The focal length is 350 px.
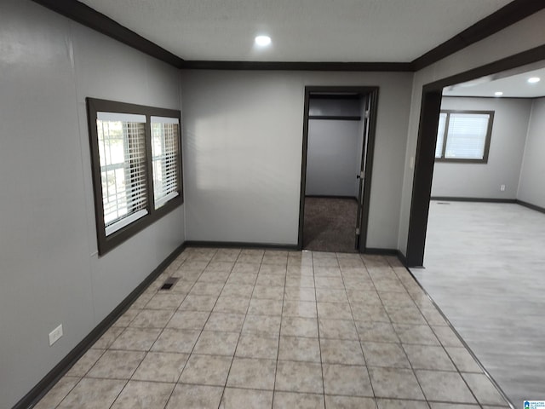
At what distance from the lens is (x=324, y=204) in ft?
26.3

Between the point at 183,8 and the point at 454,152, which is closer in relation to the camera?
the point at 183,8

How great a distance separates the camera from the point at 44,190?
218 cm

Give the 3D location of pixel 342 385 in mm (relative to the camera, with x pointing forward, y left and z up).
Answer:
(2348, -472, -1216)

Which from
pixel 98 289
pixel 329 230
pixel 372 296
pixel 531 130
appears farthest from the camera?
pixel 531 130

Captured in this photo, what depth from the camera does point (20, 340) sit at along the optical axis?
2.01 meters

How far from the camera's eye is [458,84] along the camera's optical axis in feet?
10.7

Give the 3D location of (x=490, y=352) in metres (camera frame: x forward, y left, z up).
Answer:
(2.75, -1.71, -1.16)

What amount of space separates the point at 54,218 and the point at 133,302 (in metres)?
1.41

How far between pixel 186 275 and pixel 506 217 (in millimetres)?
6391

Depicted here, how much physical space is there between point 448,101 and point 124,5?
7.72 metres

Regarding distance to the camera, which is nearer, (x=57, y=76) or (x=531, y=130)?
(x=57, y=76)

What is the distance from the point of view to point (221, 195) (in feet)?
16.0

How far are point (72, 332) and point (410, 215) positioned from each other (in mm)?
3698

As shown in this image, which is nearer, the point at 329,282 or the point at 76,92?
the point at 76,92

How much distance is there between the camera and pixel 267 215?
4.89 m

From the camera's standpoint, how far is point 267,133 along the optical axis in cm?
465

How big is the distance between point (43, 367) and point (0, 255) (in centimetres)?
85

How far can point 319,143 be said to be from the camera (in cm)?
849

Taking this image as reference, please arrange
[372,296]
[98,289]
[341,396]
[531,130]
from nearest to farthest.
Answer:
[341,396]
[98,289]
[372,296]
[531,130]

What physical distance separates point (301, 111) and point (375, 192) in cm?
146

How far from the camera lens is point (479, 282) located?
4023mm

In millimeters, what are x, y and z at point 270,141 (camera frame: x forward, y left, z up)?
(4672, 28, 837)
